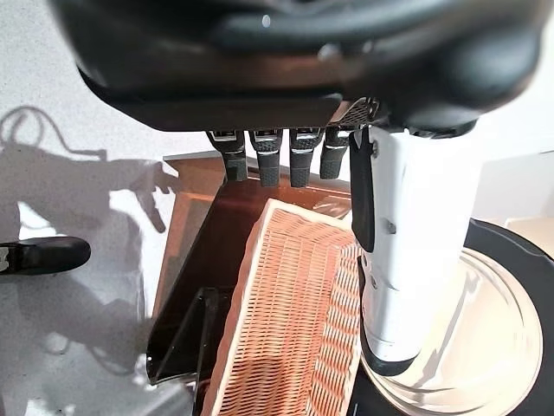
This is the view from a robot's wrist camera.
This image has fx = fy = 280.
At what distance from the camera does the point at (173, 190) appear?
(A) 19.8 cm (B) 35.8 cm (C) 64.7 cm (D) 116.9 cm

(C) 64.7 cm

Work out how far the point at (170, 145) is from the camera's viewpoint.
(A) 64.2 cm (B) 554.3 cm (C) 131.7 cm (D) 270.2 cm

(A) 64.2 cm

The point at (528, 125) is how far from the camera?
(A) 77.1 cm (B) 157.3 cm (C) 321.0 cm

(B) 157.3 cm

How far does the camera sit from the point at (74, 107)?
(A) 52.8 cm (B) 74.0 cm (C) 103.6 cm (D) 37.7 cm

(A) 52.8 cm

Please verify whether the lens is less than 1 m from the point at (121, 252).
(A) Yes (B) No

(A) Yes

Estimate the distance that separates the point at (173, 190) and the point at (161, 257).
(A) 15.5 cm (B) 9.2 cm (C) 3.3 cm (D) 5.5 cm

(A) 15.5 cm

